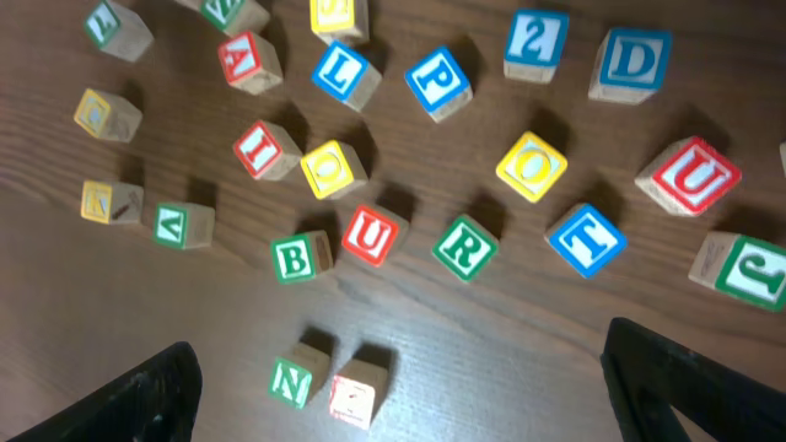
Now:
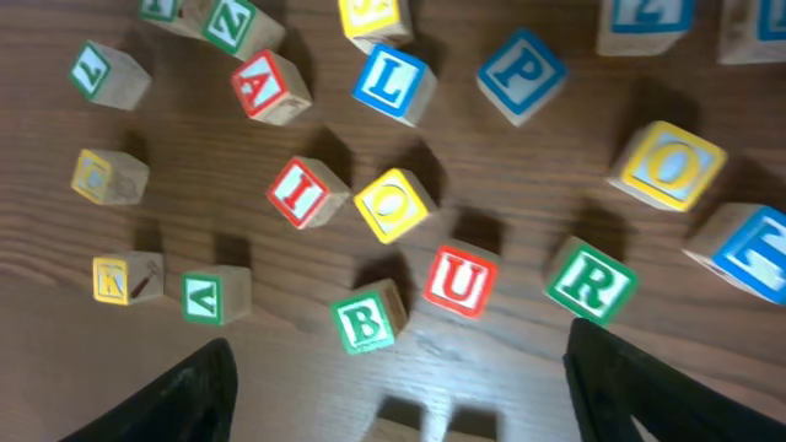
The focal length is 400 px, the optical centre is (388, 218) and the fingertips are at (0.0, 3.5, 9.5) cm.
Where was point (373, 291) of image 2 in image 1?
[306, 235]
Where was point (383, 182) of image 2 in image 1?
[324, 150]
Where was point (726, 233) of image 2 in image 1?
[562, 222]
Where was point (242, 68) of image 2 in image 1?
[228, 42]
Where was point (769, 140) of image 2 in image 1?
[613, 161]
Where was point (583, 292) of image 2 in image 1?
[458, 254]
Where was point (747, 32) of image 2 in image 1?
[597, 76]
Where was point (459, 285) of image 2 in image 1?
[368, 237]
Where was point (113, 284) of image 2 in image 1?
[98, 205]
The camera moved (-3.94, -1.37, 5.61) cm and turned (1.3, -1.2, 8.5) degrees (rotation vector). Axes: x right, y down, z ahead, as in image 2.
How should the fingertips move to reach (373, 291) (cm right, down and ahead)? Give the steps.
In image 1: (306, 235)
Lens distortion: small
With the camera's turn undone = (306, 235) rotated by (-1.3, 1.2, -8.5) degrees = (319, 255)
Shift in x = 319 - 373 = -54 px
Pixels from centre = 319 - 388 = -69 px
Depth = (focal length × move right - pixels from centre × move ahead) / shift = (400 × (-3.94) - (-69) × 5.61) / (-54) = (-1576 - (-387.09)) / (-54) = -1188.91 / (-54) = 22.0 cm
Right of the camera = (x - centre x) × depth / focal length = (373 - 388) × 22.0 / 400 = -0.8 cm
Down from the camera = (y - centre y) × depth / focal length = (291 - 218) × 22.0 / 400 = 4.0 cm
Offset = (right, down, depth) - fingertips = (-0.8, 4.0, 22.0) - (0.0, 3.5, 9.5) = (-0.8, 0.5, 12.5) cm
Between the fingers? no
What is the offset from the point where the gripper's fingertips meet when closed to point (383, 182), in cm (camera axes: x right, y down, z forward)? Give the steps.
In image 1: (324, 150)
Lens distortion: small
With the camera's turn undone = (324, 150) rotated by (-1.3, 1.2, -8.5) degrees = (324, 169)
Shift in x = 324 - 383 = -59 px
Pixels from centre = 324 - 388 = -64 px
Depth = (focal length × move right - pixels from centre × move ahead) / shift = (400 × (-3.94) - (-64) × 5.61) / (-59) = (-1576 - (-359.04)) / (-59) = -1216.96 / (-59) = 20.6 cm
Right of the camera = (x - centre x) × depth / focal length = (383 - 388) × 20.6 / 400 = -0.3 cm
Down from the camera = (y - centre y) × depth / focal length = (182 - 218) × 20.6 / 400 = -1.9 cm
Offset = (right, down, depth) - fingertips = (-0.3, -1.9, 20.6) - (0.0, 3.5, 9.5) = (-0.3, -5.4, 11.1) cm
Between the fingers? no
